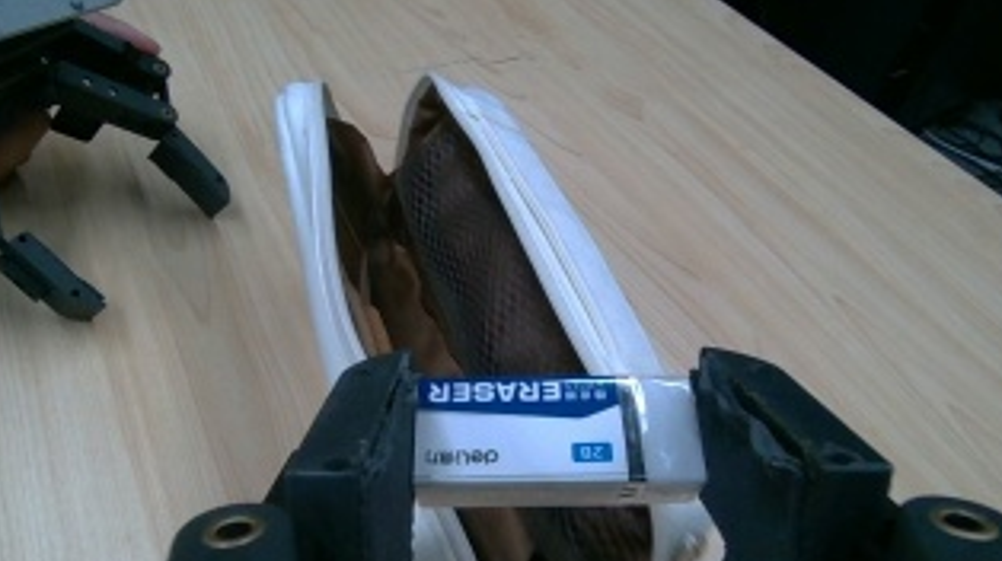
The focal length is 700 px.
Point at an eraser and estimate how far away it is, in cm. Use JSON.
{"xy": [550, 438], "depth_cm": 8.9}
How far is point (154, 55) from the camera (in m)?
0.32
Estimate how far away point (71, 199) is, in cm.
34.2
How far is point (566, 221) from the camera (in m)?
0.22
